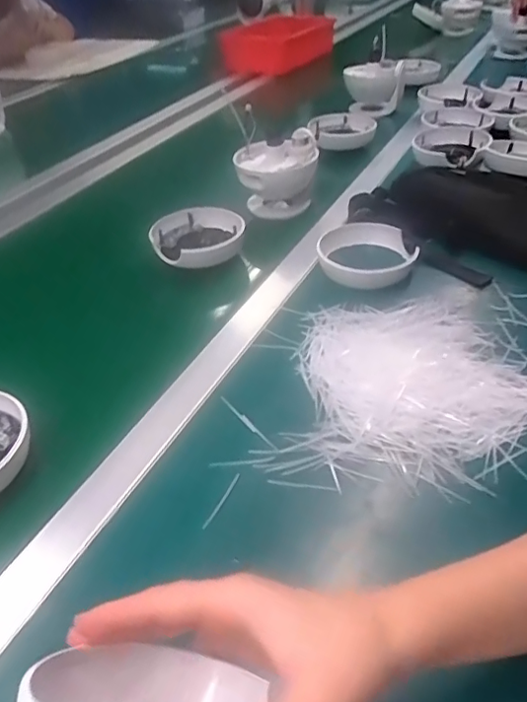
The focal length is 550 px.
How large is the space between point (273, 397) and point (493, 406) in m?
0.191

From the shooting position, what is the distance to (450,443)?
17.83 inches

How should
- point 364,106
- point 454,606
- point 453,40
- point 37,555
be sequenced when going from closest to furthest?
point 454,606
point 37,555
point 364,106
point 453,40

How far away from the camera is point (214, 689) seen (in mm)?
269

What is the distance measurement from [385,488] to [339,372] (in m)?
0.126

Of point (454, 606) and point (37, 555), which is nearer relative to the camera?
point (454, 606)

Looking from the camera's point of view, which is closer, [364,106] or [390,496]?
[390,496]

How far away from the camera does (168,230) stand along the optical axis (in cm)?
74.6

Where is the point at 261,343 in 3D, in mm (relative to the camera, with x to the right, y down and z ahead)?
(-2, -7, 561)

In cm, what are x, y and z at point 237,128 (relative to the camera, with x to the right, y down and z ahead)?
(-3.8, -32.4, 80.8)

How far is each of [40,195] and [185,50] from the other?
54.78 inches

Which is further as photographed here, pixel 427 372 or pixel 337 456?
pixel 427 372

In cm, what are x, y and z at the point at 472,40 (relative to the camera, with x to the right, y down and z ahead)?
(59.9, -89.1, 159.2)

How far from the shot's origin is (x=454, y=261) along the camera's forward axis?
2.197ft

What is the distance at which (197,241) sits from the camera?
2.363ft

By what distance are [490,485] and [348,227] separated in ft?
1.276

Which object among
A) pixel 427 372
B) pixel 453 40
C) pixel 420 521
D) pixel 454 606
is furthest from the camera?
pixel 453 40

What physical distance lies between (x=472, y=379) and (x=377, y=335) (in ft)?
0.330

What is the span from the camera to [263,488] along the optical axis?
435mm

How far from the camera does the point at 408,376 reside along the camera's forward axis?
49.6 centimetres

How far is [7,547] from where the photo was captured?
1.484 feet

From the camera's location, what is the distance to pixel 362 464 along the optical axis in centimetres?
44.6

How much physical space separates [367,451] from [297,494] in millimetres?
70
